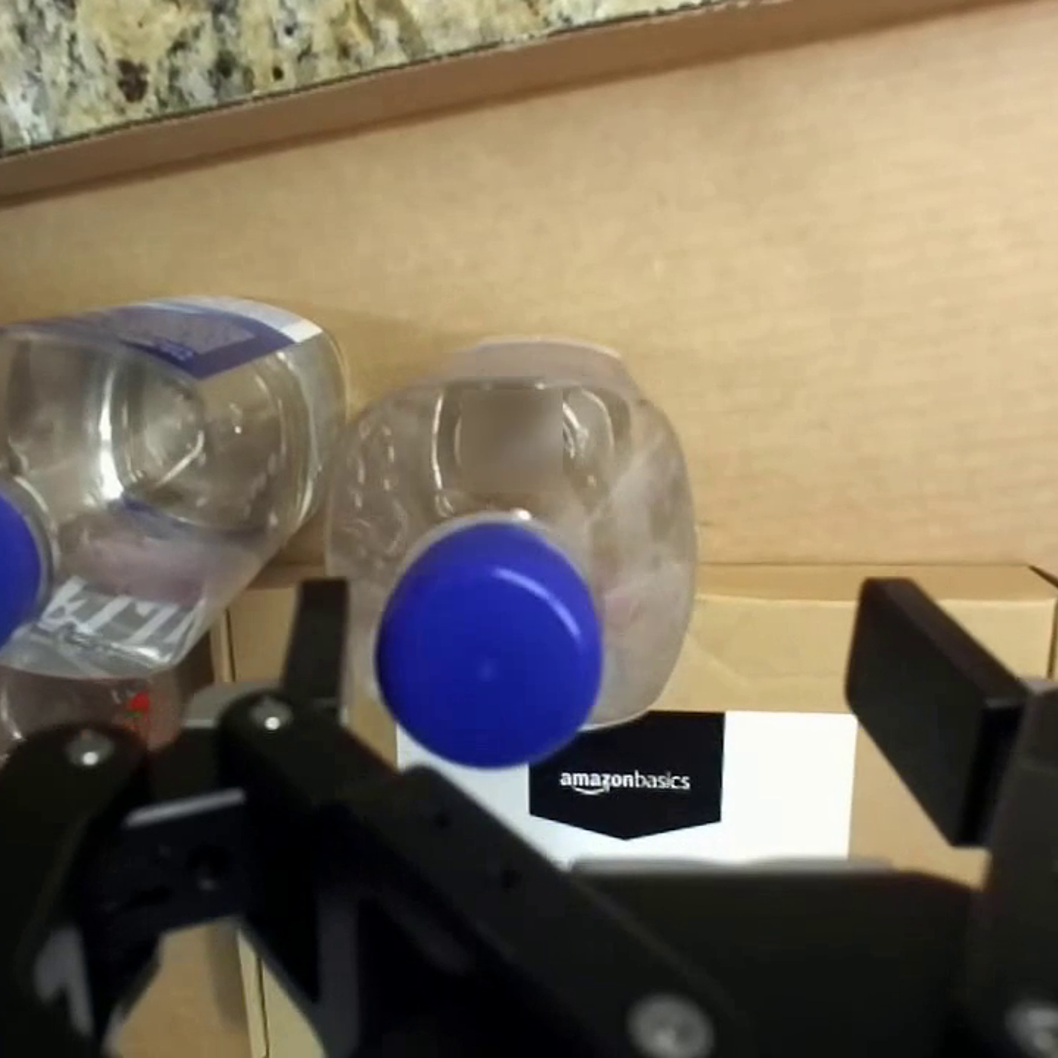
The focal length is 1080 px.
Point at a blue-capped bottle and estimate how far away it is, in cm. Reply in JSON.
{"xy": [108, 438], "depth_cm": 18.4}
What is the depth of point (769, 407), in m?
0.303
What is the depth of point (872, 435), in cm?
30.1
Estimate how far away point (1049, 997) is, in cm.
7.2
